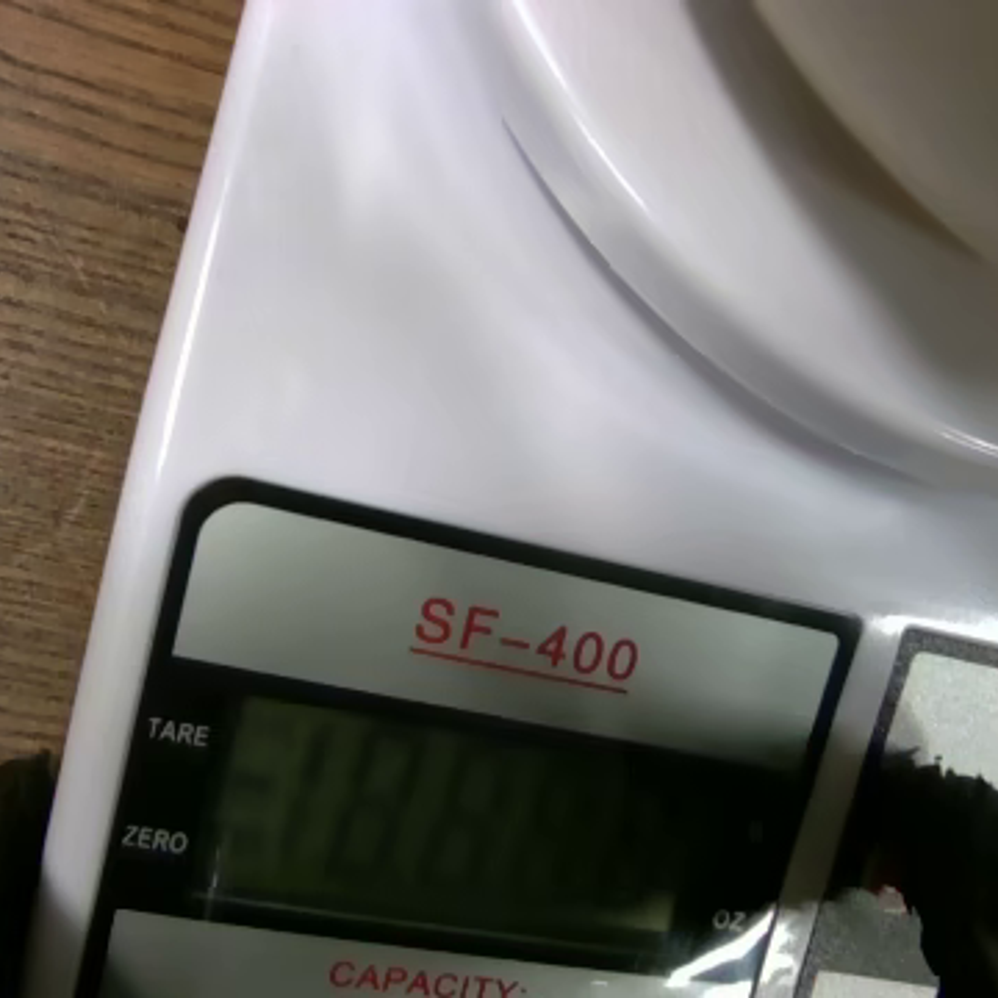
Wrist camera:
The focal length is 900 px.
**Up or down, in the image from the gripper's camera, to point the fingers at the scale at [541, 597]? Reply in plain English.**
Head up to aim at the scale at [541, 597].

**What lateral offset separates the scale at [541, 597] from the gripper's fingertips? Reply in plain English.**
I'd say 5 millimetres to the right.

